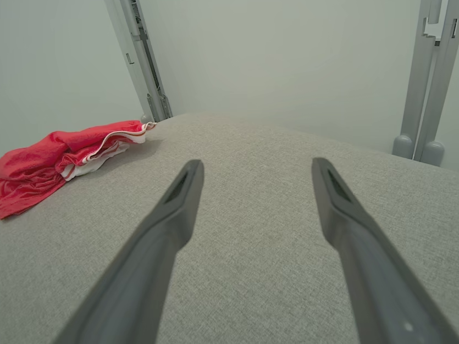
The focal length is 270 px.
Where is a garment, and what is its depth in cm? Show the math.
Position in the image: (38, 167)
Edges: (53, 132), (78, 175)
Span in pixels = √((78 - 53)² + (175 - 132)²) = 50 px
Physical span ≈ 7.7 cm
Depth = focal length · physical span / span in pixels = 270 · 7.7 / 50 = 41.6 cm
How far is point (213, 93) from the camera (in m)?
1.046
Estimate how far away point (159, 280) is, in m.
0.070
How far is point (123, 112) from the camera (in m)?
0.936
